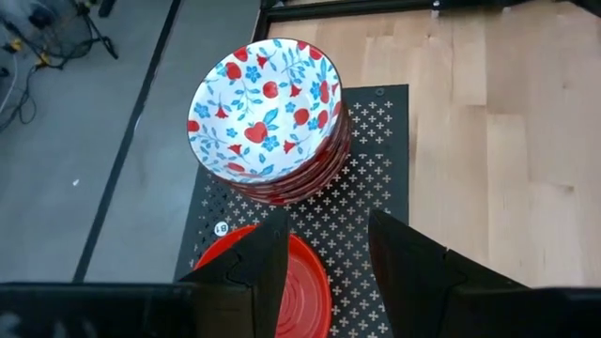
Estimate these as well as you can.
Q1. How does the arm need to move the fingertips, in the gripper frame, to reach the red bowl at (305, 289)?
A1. Left: 0.9 cm; down: 11.9 cm; forward: 10.3 cm

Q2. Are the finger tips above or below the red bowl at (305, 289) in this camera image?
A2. Above

